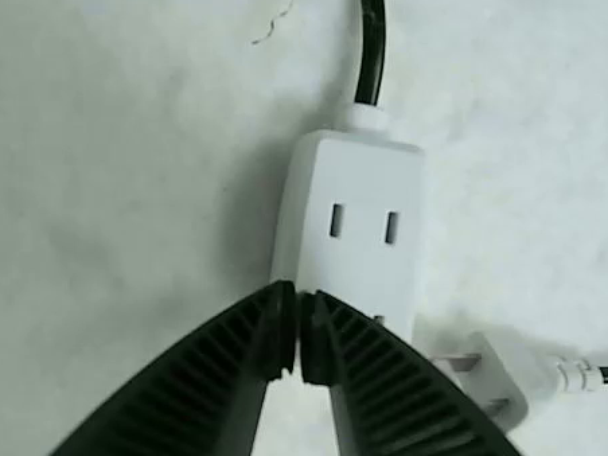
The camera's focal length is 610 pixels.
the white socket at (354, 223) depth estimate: 16cm
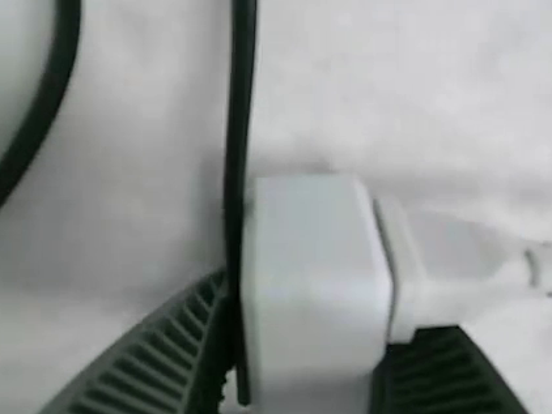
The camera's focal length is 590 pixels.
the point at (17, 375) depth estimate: 13cm
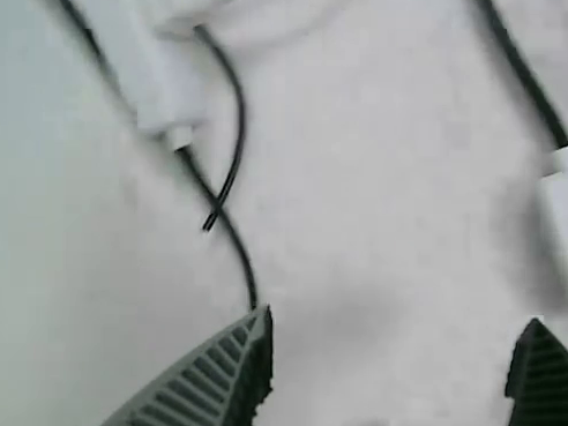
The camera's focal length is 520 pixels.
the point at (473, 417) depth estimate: 18cm
